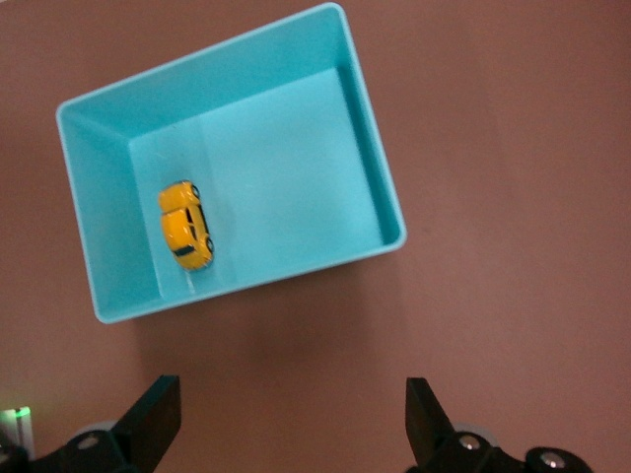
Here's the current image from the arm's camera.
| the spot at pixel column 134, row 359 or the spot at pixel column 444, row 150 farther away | the spot at pixel column 134, row 359 |
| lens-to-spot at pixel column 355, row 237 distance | 43.3cm |
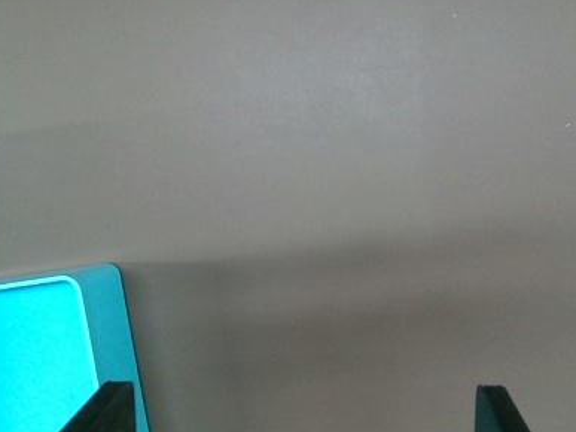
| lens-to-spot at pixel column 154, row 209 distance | 57.6cm |
